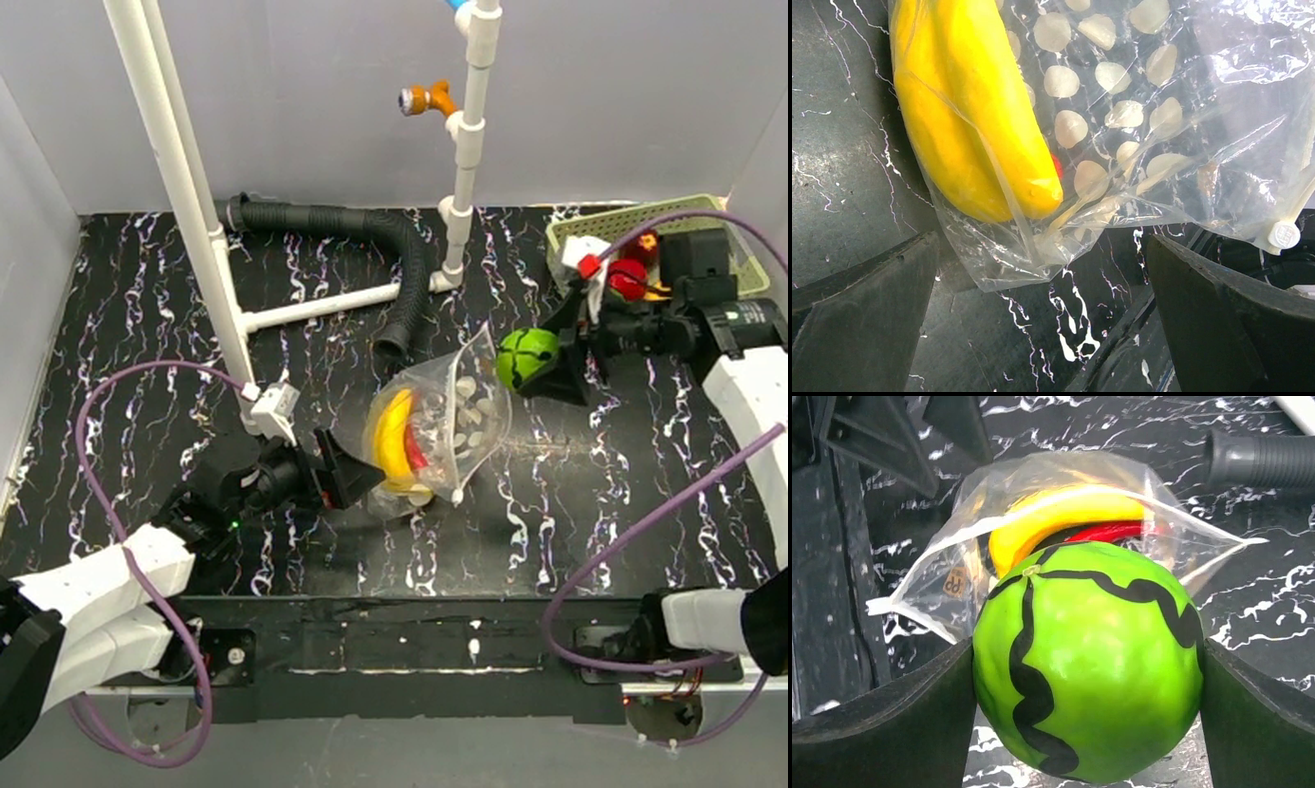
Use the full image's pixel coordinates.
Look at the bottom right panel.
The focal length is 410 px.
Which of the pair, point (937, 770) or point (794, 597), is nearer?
point (937, 770)

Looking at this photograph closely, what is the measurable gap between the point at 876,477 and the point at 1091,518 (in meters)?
0.268

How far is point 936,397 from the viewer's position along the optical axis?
0.383 m

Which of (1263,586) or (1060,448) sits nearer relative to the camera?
(1263,586)

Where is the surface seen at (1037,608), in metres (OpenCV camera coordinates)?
(-0.004, 0.005, 0.115)

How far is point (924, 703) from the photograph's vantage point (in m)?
0.095

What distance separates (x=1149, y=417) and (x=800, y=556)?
1.351 feet

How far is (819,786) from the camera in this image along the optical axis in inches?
2.40

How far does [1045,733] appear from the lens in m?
0.117

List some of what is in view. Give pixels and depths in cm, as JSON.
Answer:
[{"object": "green ball", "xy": [1091, 684], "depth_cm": 10.8}]

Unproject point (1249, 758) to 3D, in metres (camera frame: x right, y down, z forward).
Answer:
(0.045, 0.038, 0.089)

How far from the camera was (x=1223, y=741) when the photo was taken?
108 millimetres

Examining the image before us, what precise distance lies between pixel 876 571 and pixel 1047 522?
20.3cm

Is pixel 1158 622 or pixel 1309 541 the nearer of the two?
pixel 1158 622

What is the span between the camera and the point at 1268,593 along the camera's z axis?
14.91 inches

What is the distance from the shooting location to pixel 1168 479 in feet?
1.402

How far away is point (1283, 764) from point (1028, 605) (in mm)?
73

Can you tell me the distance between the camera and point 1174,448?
435 millimetres
